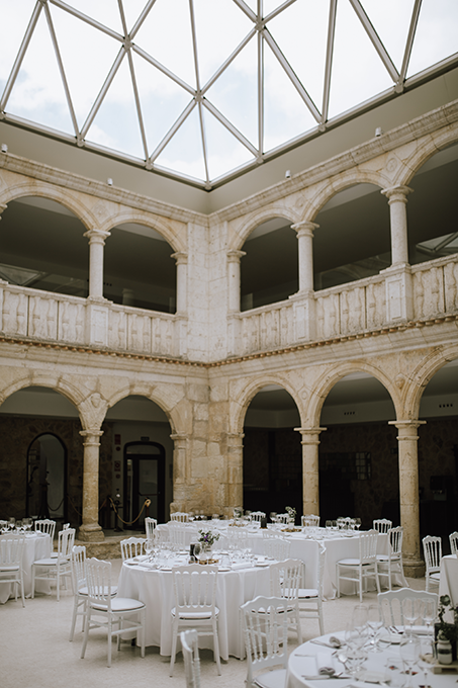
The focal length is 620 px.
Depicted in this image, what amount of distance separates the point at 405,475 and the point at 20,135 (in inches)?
321

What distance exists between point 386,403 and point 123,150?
304 inches

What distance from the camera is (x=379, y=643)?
11.3 feet

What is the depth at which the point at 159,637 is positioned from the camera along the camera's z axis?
17.8 feet

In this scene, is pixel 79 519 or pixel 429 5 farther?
pixel 79 519

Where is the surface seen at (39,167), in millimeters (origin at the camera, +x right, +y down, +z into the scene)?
(-3183, -2971, 10383)

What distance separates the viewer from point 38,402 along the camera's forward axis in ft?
41.4

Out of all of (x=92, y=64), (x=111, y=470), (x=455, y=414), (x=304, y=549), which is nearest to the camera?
(x=304, y=549)

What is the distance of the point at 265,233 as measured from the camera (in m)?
12.3

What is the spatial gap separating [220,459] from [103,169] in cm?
585

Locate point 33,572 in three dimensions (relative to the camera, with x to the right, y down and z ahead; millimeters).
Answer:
(-2459, 2873, 7770)

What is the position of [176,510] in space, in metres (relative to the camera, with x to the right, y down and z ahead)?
(-0.99, 3.12, 11.55)

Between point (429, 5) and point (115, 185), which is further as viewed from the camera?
point (115, 185)

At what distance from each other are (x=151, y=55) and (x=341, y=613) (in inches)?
349

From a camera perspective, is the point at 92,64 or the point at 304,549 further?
the point at 92,64

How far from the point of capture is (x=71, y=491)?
559 inches

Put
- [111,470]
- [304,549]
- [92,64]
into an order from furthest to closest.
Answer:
[111,470] > [92,64] > [304,549]

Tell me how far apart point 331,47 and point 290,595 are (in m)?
7.88

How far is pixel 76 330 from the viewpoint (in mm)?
10711

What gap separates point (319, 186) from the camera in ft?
35.0

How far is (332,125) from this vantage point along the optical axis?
1025 cm

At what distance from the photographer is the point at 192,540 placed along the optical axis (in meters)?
6.92

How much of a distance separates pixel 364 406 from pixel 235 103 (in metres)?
7.28
